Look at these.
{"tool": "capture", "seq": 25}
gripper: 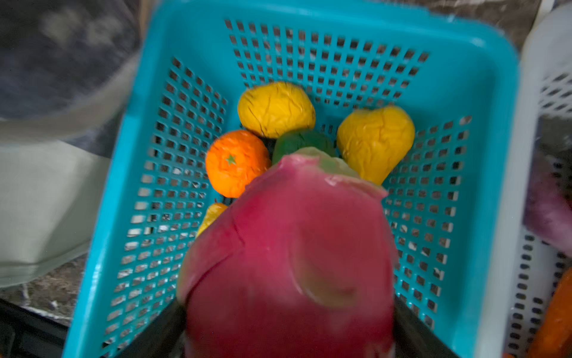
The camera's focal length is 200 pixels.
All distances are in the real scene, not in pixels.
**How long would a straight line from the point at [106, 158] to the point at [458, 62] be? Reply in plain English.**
Close to 28.3cm.

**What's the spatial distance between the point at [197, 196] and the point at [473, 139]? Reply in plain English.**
Roughly 24.7cm in a straight line.

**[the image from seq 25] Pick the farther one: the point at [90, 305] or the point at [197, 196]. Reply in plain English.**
It's the point at [197, 196].

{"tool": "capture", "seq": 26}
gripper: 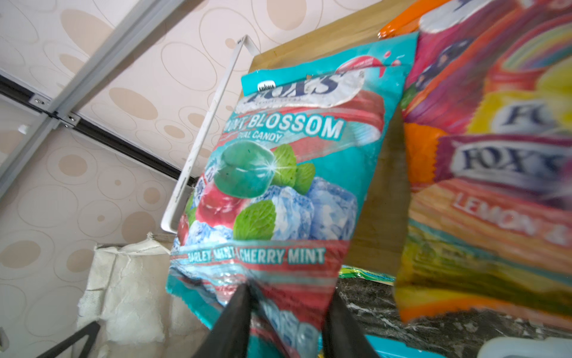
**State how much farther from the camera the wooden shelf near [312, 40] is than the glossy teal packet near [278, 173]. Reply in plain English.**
10.0cm, approximately.

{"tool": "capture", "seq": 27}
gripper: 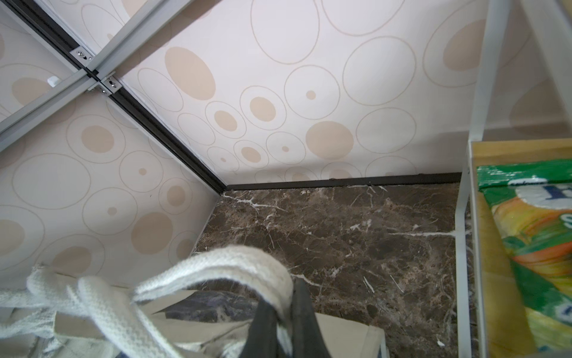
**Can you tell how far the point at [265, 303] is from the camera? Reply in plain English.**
About 7.6cm.

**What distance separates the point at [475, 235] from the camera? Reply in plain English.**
Roughly 18.0cm.

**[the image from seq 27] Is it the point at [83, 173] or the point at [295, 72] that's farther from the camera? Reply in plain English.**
It's the point at [83, 173].

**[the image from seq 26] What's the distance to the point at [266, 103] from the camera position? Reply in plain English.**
Approximately 12.9cm.

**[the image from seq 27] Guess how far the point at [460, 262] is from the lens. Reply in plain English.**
The camera is 29.8cm from the point at [460, 262].

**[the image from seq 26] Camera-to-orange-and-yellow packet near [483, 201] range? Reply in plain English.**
About 6.1cm from the camera.

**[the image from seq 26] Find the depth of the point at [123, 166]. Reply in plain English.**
67.4cm or so.

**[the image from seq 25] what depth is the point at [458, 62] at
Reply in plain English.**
I'd say 14.3cm.

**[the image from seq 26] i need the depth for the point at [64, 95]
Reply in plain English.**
The camera is 45.0cm from the point at [64, 95].

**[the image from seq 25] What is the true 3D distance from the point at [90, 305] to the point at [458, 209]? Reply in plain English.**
Straight line: 26.8cm.

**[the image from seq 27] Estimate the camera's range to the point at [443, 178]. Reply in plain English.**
Looks like 38.6cm.

